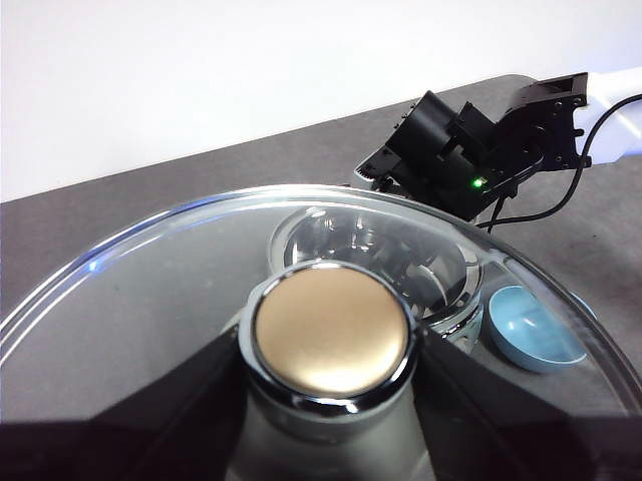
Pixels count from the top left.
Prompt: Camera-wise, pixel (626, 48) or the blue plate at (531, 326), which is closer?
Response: The blue plate at (531, 326)

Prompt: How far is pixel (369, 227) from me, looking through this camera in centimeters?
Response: 22.2 centimetres

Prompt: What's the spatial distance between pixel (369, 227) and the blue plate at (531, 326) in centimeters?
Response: 39.3 centimetres

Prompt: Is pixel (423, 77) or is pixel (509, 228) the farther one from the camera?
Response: Pixel (423, 77)

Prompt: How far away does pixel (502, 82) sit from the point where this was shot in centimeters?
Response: 110.3 centimetres

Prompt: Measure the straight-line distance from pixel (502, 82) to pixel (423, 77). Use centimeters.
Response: 19.9 centimetres

